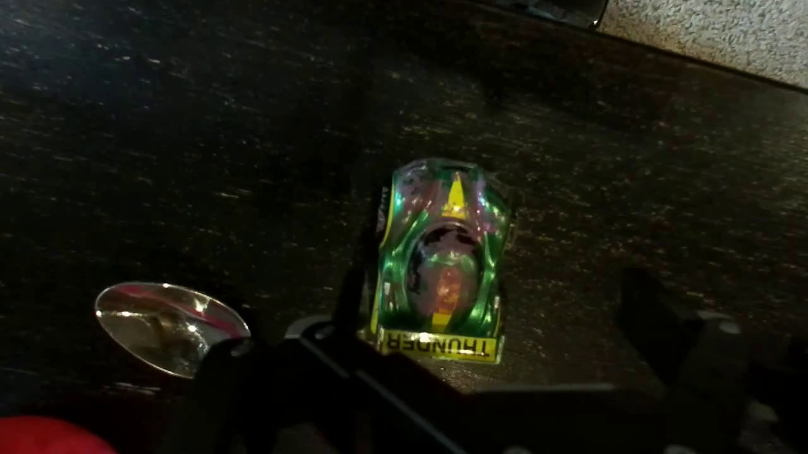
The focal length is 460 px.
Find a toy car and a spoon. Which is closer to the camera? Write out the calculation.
Toy car: pixel (433, 291), depth ≈ 18.1 cm
Spoon: pixel (166, 322), depth ≈ 20.6 cm
Comparison: 18.1 < 20.6
Answer: toy car
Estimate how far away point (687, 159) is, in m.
0.222
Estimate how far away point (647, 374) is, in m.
0.244
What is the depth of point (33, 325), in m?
0.220
